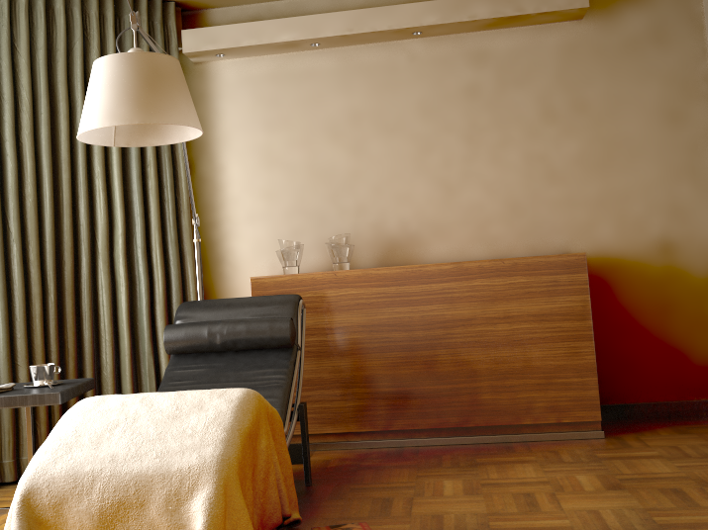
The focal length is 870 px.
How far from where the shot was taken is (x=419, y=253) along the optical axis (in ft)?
15.9

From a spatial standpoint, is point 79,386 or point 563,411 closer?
point 79,386

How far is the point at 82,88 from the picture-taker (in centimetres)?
441

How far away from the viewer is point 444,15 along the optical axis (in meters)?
4.62

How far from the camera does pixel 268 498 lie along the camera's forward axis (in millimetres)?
2745

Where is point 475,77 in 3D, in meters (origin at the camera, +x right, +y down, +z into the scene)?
(0.67, -1.04, 4.83)

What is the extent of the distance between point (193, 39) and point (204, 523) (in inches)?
125

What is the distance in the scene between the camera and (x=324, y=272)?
4.45 metres

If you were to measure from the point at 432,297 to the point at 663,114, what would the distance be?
1.62 metres

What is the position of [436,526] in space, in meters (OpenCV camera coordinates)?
(0.27, 0.87, 2.97)

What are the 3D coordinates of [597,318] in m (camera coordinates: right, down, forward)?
(1.29, 0.28, 4.75)

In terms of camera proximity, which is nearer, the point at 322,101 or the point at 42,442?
the point at 42,442

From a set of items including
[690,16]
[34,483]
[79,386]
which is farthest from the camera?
[690,16]

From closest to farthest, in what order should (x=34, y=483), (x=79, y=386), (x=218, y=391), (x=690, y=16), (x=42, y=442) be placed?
(x=34, y=483) → (x=218, y=391) → (x=79, y=386) → (x=42, y=442) → (x=690, y=16)

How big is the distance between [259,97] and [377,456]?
211cm

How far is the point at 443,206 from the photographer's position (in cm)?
484

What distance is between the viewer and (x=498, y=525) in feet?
9.64

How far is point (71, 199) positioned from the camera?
4.37 m

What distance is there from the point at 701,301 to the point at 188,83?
10.00 ft

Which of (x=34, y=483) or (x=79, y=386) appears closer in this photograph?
(x=34, y=483)

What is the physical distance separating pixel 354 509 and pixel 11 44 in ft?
9.23

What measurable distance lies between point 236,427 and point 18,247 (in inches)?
82.2

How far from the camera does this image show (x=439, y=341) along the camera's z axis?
4390 mm
